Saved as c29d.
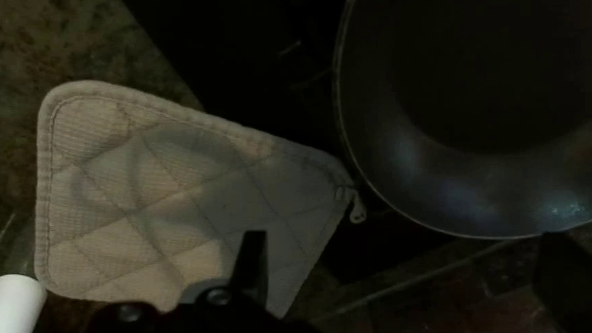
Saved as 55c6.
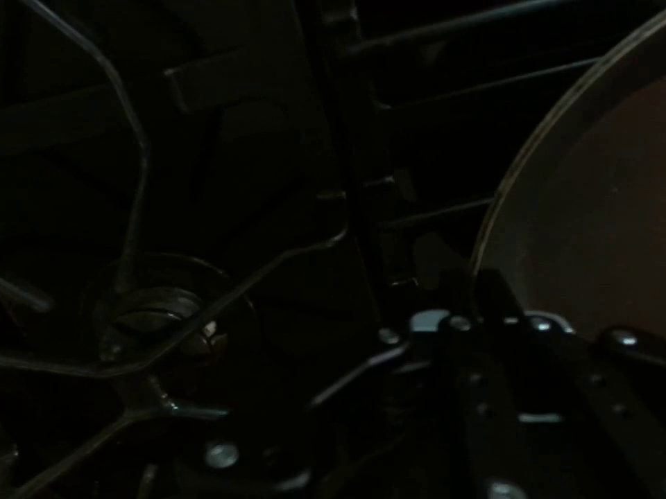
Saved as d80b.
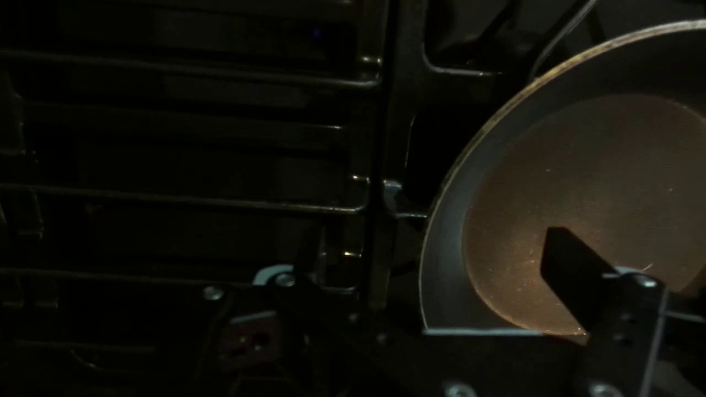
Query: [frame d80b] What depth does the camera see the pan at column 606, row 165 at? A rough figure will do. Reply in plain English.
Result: It's roughly 20 cm from the lens.
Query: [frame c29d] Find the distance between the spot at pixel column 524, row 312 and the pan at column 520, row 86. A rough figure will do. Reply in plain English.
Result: Approximately 18 cm.
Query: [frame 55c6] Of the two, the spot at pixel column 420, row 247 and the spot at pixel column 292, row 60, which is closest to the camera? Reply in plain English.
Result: the spot at pixel column 292, row 60
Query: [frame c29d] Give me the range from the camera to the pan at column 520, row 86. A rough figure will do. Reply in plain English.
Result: It's about 27 cm away.
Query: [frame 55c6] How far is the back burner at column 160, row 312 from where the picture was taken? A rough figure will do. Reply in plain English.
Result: Roughly 25 cm.
